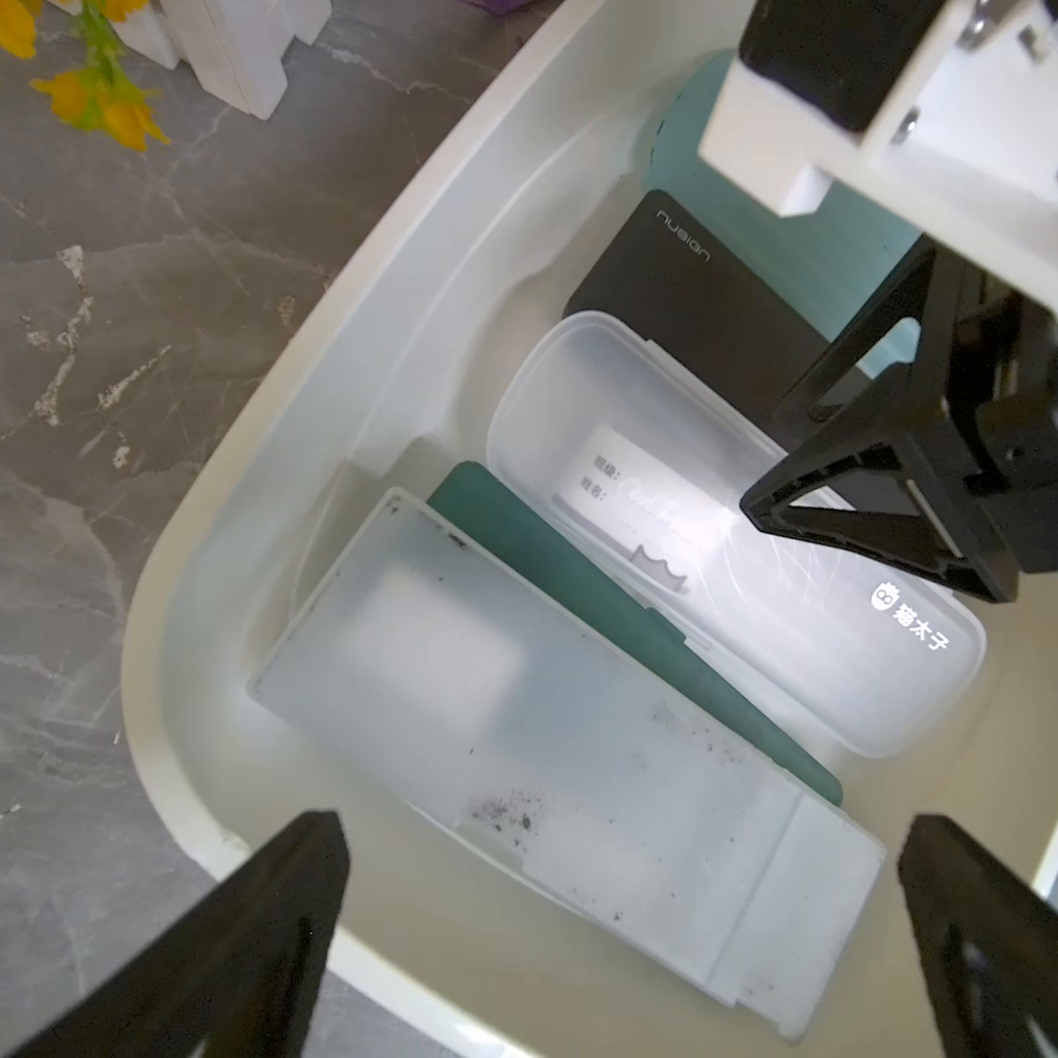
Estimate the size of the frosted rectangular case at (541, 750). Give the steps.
True span ≈ 20.8 cm
Edges: (319, 587), (832, 964)
Span in the image = sqrt((832 - 319)^2 + (964 - 587)^2) = 637 px
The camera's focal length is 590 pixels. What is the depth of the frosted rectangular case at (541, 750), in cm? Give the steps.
Distance = focal length * true span / span in the image = 590 * 20.8 / 637 = 19.3 cm
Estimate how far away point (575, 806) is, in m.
0.188
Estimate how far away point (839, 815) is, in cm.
21.3
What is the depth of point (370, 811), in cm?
18.6
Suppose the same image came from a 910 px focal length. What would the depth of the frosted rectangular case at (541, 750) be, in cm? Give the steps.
Distance = focal length * true span / span in the image = 910 * 20.8 / 637 = 29.7 cm
